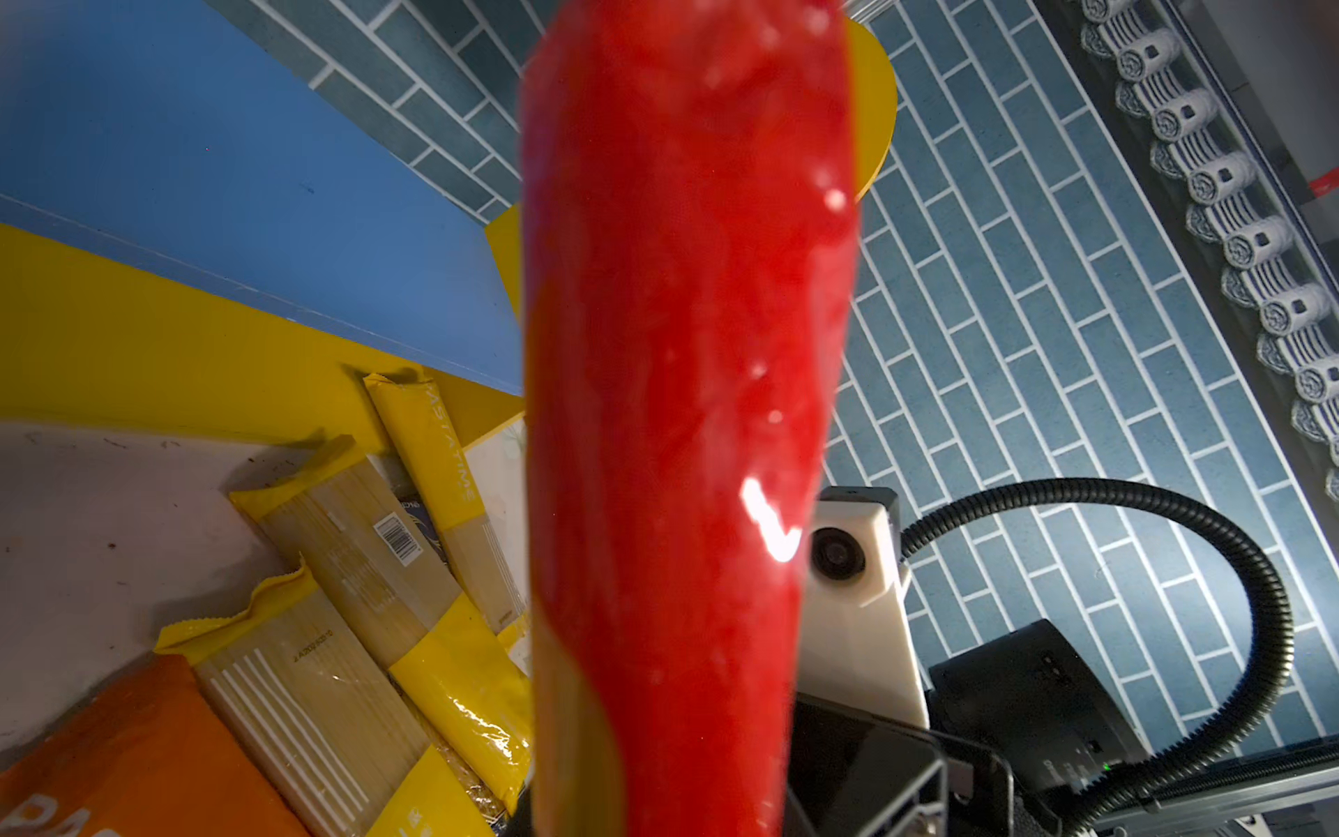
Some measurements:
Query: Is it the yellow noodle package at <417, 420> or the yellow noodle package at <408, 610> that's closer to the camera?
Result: The yellow noodle package at <408, 610>
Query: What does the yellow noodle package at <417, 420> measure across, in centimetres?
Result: 5.3 centimeters
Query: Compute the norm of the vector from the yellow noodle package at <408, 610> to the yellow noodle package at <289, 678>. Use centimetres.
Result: 8.1 centimeters
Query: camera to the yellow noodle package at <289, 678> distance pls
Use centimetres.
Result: 28.1 centimeters
